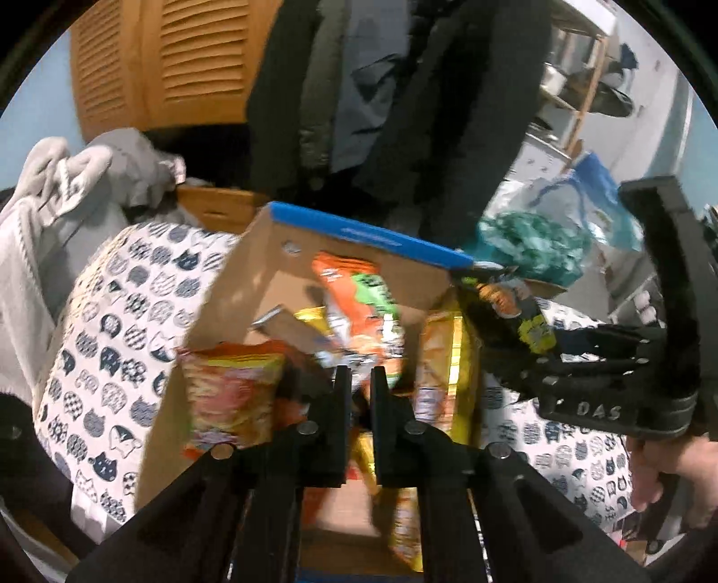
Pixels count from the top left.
If you measured straight from point [505, 362] to point [449, 150] with a ruler, what would you get in cm?
40.5 centimetres or so.
If you measured straight from point [262, 297] to point [428, 300] with a ruler, what would you get in cm?
20.5 centimetres or so.
If you measured straight from point [426, 115] to point [308, 242] with a ruler, what would you get in cm?
38.6 centimetres or so.
Point [505, 362] vs point [449, 150]: is the first one farther from the camera? Yes or no?
no
quick q: point [365, 314] farther from cam than point [428, 300]? Yes or no?
no
Estimate the camera's range to point [426, 115]. Give it in cm.
The depth is 44.0 centimetres.
